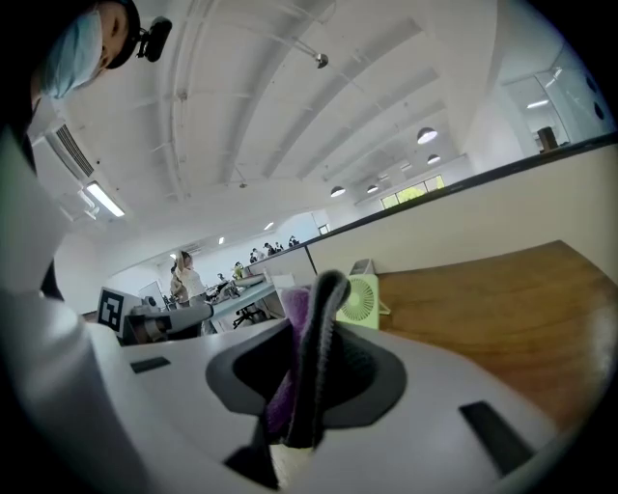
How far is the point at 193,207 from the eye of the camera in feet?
10.99

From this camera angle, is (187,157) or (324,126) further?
(324,126)

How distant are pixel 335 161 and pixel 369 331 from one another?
18.235ft

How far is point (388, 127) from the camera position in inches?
130.34

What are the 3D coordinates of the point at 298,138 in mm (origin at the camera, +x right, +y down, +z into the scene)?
(-315, -2764, 3189)

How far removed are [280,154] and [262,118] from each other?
4.484ft

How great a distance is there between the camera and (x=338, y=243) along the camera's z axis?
0.82 m

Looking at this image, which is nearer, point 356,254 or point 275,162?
point 356,254

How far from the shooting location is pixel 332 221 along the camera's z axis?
5.75m

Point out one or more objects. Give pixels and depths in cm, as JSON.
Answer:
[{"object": "cloth", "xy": [300, 310], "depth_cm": 9.1}, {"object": "fan", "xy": [362, 298], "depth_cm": 35.1}]

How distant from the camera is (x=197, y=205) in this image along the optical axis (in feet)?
11.19

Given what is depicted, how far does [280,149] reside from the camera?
137.94 inches

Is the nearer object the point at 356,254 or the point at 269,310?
the point at 356,254

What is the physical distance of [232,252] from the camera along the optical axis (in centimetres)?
501.3

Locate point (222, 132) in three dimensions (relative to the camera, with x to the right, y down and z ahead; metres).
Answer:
(-1.770, -2.292, 2.195)

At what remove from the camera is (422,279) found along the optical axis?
1.485 ft

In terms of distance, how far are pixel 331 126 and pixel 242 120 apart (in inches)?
87.14

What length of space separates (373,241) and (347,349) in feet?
2.15
